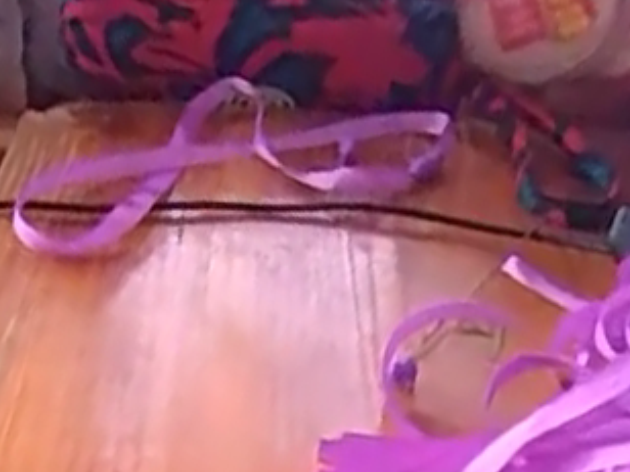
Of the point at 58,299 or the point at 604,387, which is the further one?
the point at 58,299

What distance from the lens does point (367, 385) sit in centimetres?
39.6

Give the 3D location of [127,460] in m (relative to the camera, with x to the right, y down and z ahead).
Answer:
(-0.053, 0.064, 0.354)

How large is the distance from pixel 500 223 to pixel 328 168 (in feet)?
0.239

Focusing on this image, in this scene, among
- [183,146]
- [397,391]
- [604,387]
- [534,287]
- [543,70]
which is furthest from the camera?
[543,70]

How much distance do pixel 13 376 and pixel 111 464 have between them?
0.056 m

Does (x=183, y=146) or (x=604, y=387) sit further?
(x=183, y=146)

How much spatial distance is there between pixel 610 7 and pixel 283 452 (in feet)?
1.088

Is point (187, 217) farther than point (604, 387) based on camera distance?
Yes

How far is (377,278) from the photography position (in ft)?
1.480

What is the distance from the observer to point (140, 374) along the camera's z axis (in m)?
0.389

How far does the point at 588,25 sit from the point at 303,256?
24.7 cm

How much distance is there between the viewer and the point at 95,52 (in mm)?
556

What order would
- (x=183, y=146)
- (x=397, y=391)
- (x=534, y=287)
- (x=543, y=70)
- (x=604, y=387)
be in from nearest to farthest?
1. (x=604, y=387)
2. (x=397, y=391)
3. (x=534, y=287)
4. (x=183, y=146)
5. (x=543, y=70)

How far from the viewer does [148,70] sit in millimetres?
557

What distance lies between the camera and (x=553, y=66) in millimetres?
633

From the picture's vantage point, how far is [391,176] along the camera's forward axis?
50.9 centimetres

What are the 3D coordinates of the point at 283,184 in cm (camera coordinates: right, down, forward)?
(-1.3, -2.1, 50.5)

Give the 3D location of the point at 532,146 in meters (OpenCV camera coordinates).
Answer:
(0.096, -0.040, 0.558)

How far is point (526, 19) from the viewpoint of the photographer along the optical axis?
63.7 cm

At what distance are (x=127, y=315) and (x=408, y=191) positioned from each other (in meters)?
0.138

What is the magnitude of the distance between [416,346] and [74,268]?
0.409ft

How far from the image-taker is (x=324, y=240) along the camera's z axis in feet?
1.545
